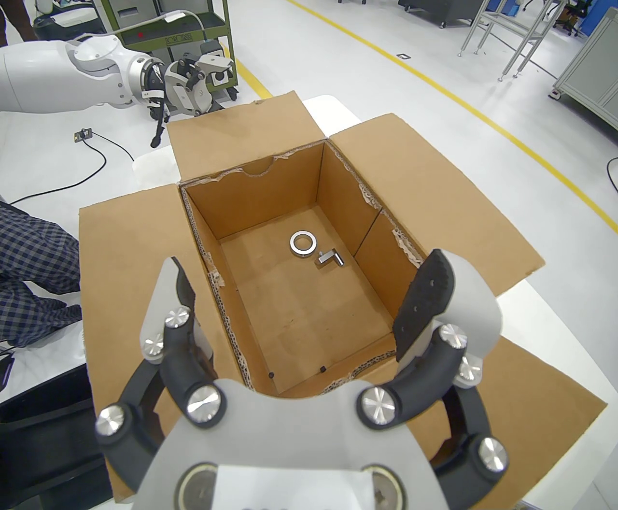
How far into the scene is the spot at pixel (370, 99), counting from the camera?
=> Its depth is about 182.4 cm.
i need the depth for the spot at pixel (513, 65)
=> Looks like 219.7 cm.
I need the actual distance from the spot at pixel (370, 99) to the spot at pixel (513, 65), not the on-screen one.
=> About 194.8 cm apart.
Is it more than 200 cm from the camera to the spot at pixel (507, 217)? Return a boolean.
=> false
